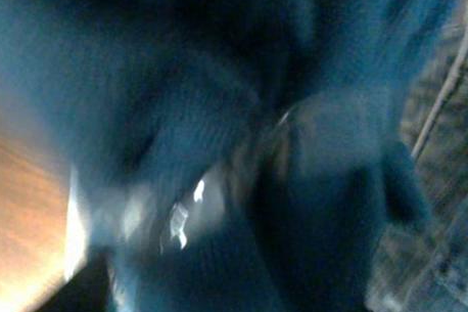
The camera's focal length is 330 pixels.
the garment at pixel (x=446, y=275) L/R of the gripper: right
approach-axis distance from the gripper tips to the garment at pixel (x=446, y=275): 17 millimetres
